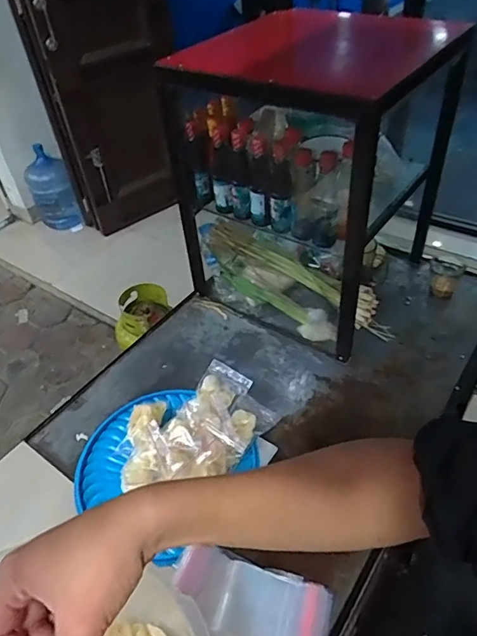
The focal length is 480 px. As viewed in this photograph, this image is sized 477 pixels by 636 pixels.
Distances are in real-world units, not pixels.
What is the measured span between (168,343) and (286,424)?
31.8 cm

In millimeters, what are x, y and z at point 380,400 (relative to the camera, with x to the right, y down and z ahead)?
(257, 150, 867)

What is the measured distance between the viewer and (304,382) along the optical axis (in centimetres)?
90.7

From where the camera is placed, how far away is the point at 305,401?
2.915ft

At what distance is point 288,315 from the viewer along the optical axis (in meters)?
0.998

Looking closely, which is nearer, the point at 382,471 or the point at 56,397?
the point at 382,471

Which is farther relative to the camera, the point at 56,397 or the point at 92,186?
the point at 92,186

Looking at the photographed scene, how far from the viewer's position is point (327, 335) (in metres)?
0.954

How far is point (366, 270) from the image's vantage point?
3.498 feet

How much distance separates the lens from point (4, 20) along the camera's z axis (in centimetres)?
208.1

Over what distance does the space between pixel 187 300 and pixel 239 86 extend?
51.9 cm

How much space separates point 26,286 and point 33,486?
6.587 feet

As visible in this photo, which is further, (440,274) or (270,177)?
(440,274)

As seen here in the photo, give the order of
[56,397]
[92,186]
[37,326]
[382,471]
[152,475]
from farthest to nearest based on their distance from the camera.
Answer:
1. [92,186]
2. [37,326]
3. [56,397]
4. [152,475]
5. [382,471]

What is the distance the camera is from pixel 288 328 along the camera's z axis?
1026 mm

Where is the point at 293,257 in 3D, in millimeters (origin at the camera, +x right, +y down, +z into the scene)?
(117, -131, 1018)

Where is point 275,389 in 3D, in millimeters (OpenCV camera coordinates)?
(71, 135, 902)

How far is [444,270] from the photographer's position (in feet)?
3.513

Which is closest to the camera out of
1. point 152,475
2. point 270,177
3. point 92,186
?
point 152,475

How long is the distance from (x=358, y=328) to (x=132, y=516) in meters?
0.751

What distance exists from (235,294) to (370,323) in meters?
0.290

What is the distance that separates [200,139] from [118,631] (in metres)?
0.710

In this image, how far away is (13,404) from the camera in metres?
2.027
